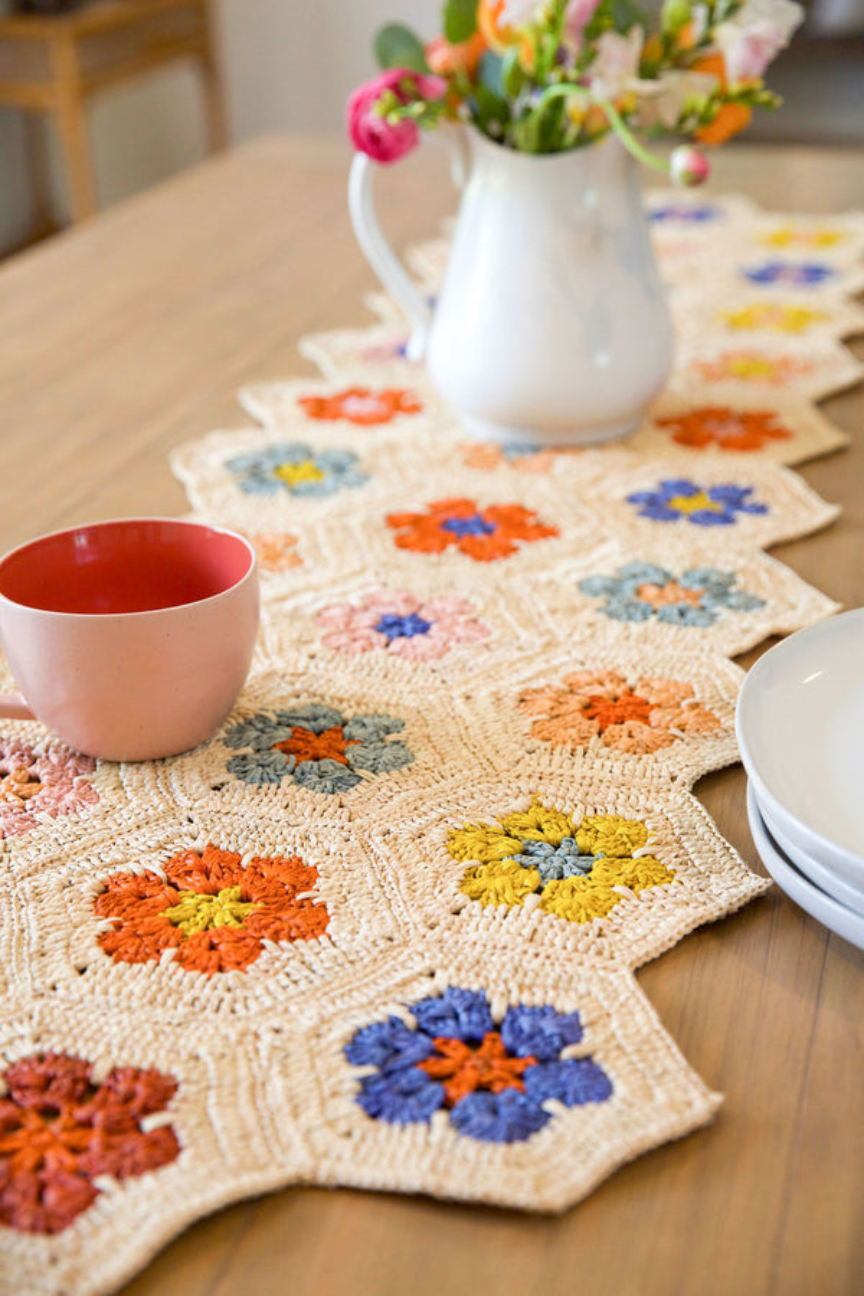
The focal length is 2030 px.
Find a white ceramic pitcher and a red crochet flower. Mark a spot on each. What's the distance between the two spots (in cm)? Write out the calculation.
White ceramic pitcher: at (536, 295), depth ≈ 101.7 cm
Red crochet flower: at (209, 909), depth ≈ 68.6 cm
Offset in the image plane ≈ 29.4 cm
Depth offset = 101.7 − 68.6 = 33.1 cm
Distance = √(offset in the image plane² + depth offset²) = √(29.4² + 33.1²) = 44.3 cm
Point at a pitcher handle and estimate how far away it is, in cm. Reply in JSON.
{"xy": [383, 246], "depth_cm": 104.8}
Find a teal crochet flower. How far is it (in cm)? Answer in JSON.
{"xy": [314, 748], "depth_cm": 77.6}
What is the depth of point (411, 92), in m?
0.97
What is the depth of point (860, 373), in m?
1.15
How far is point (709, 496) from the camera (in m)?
1.00
